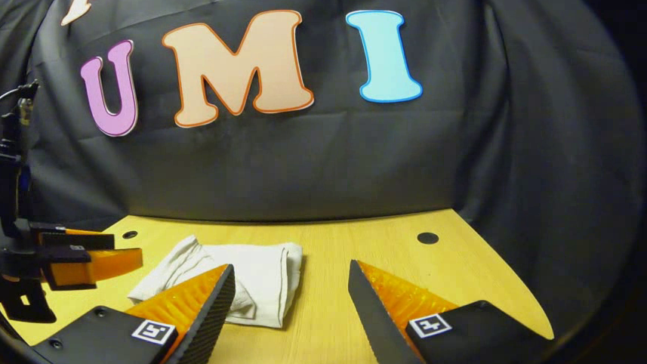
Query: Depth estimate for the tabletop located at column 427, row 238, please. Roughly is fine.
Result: About 21 inches.
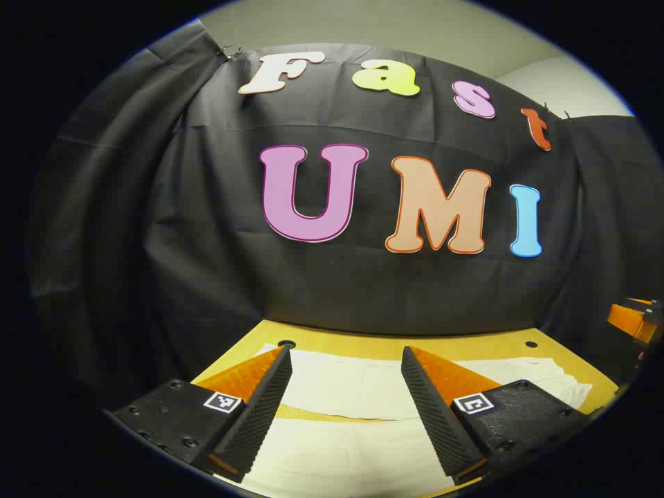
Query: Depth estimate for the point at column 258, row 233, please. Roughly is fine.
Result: About 24 inches.
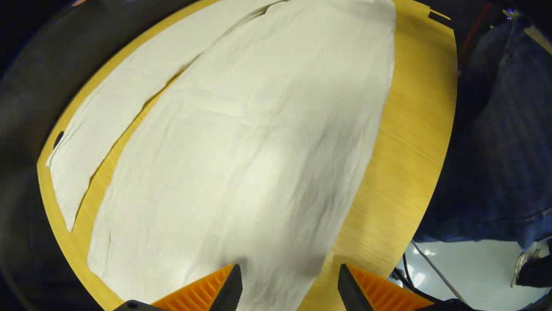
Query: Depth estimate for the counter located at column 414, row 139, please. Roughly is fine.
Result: About 6 inches.
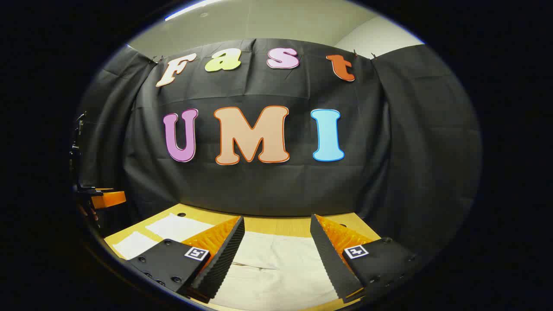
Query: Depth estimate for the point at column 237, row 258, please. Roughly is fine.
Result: About 12 inches.
